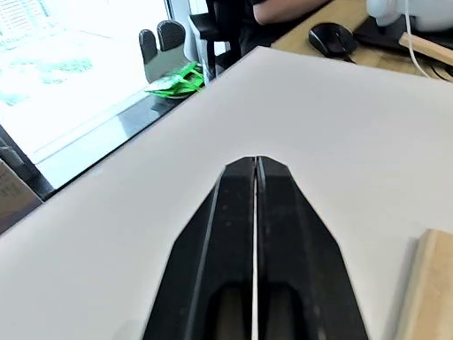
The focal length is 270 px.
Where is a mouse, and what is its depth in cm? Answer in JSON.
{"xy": [333, 39], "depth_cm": 44.9}
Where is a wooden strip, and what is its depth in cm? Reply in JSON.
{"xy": [444, 57], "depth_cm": 38.6}
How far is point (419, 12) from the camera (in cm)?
38.9
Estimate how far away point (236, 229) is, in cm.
6.2
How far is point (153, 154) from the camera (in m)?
0.29
